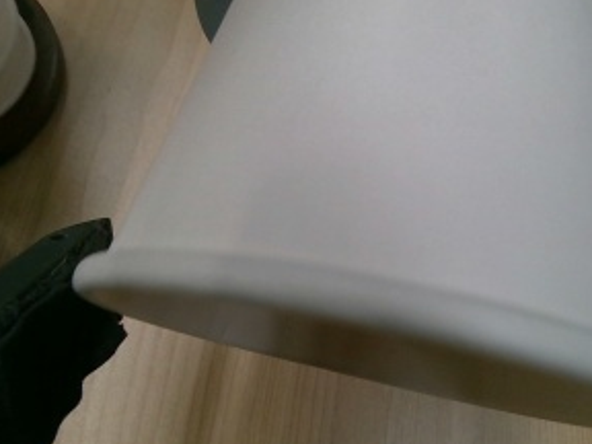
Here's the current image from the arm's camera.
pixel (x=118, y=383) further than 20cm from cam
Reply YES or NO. NO
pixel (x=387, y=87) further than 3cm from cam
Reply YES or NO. YES
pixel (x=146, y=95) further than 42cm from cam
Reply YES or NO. NO
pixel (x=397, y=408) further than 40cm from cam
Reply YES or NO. NO
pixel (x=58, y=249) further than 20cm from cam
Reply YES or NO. NO
